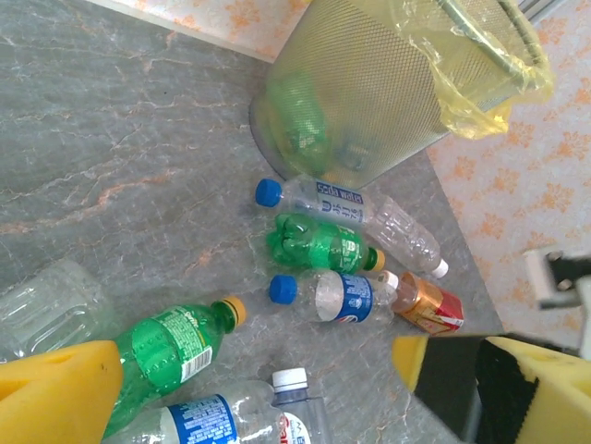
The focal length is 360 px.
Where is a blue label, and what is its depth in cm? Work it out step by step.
Pixel: (204, 421)
Endpoints: (177, 430), (232, 417)
Size in pixels = √((232 - 177)² + (430 - 417)²) = 57 px
Physical size ≈ 4.0 cm
Depth = focal length · physical size / size in pixels = 360 · 4.0 / 57 = 25.3 cm
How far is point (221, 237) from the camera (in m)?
0.405
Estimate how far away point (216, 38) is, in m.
0.561
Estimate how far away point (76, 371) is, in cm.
7.9
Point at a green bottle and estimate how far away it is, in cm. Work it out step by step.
Pixel: (171, 346)
Endpoints: (139, 322), (182, 382)
Size in pixels = √((182 - 139)² + (382 - 322)²) = 74 px
Physical size ≈ 5.5 cm
Depth = focal length · physical size / size in pixels = 360 · 5.5 / 74 = 26.8 cm
